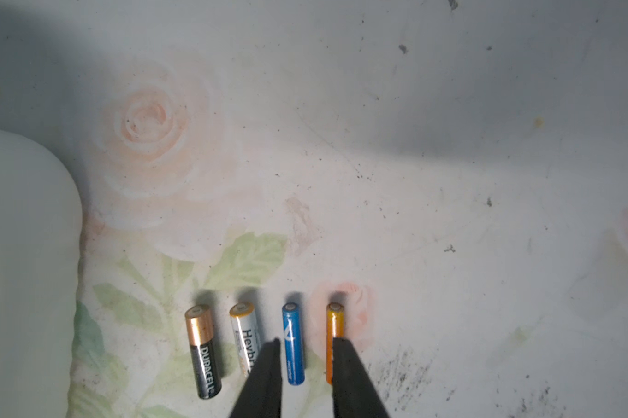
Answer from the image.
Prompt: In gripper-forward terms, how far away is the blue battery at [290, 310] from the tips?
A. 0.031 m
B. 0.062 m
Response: B. 0.062 m

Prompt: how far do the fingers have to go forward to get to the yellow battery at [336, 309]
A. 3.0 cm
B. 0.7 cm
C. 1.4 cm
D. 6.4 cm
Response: D. 6.4 cm

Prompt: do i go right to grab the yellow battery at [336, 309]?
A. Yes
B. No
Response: A. Yes

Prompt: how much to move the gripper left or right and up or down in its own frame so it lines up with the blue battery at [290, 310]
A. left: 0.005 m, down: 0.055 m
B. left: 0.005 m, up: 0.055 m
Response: A. left: 0.005 m, down: 0.055 m

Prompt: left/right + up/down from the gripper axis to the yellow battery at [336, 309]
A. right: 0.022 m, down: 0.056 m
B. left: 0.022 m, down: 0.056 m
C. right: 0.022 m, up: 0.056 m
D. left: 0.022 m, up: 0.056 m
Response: A. right: 0.022 m, down: 0.056 m

